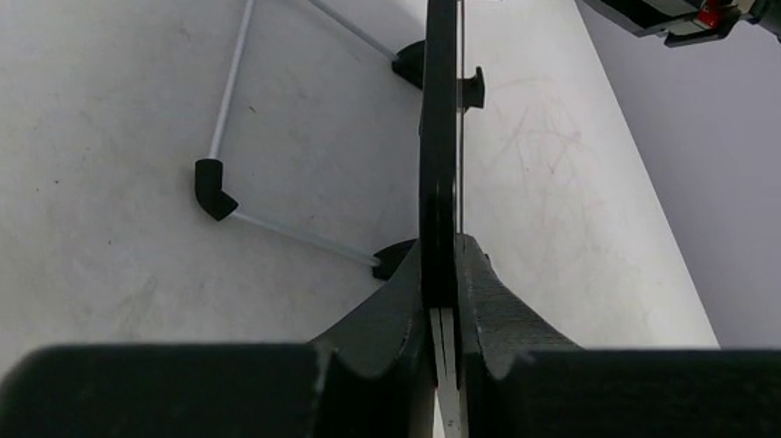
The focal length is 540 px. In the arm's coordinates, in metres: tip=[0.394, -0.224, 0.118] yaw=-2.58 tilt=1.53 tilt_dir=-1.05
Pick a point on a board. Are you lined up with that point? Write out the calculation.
Board: pixel (443, 120)
Spot straight below the gripper: (236, 335)
Gap right in the picture ~ -0.042 m, after correcting for the viewing angle (in raw pixels, the point is right of the landing spot)
Gap up in the picture ~ -0.009 m, after correcting for the viewing angle (in raw pixels, the point is above the landing spot)
Picture right, in the arm's axes = (cos(yaw), sin(yaw)) = (cos(-2.58), sin(-2.58)) = (-0.846, -0.533)
Picture up, in the arm's axes = (-sin(yaw), cos(yaw)) = (0.533, -0.846)
Move = gap right * picture right + gap up * picture up = -0.042 * (-0.846, -0.533) + (-0.009) * (0.533, -0.846) = (0.031, 0.030) m
New position = tip + move = (0.394, -0.224) + (0.031, 0.030) = (0.425, -0.194) m
Length of the move = sqrt(0.031**2 + 0.030**2) = 0.043 m
Lined up (within 0.02 m)? 0.043 >= 0.02, so no
